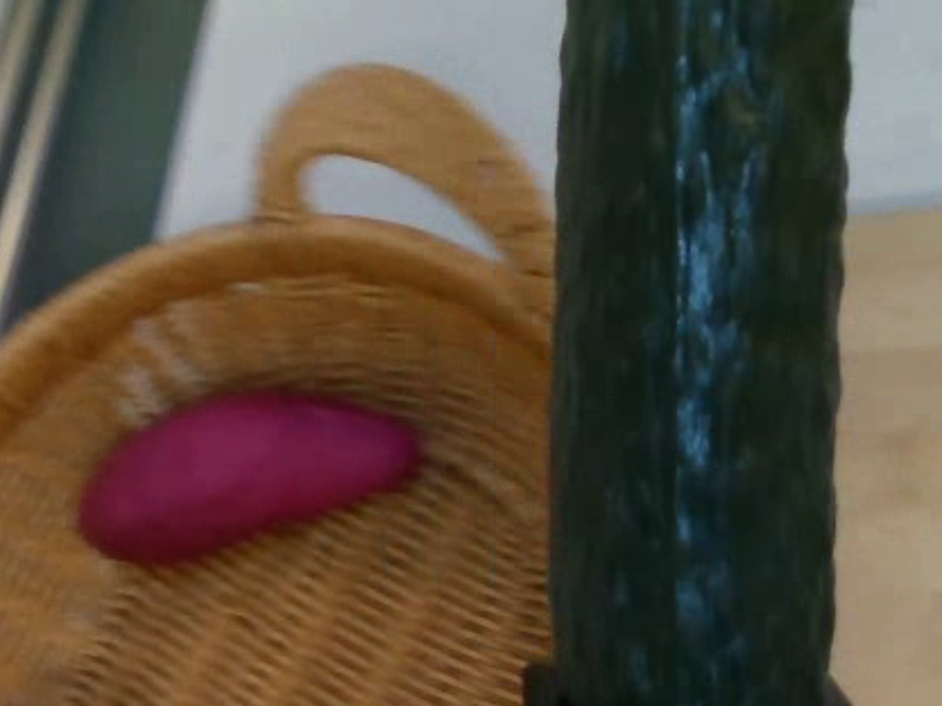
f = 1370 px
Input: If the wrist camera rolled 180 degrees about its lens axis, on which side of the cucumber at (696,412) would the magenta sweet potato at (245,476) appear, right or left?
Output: Right
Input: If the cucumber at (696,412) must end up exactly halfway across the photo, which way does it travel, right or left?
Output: Left
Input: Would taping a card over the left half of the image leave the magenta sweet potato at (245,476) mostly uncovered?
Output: No
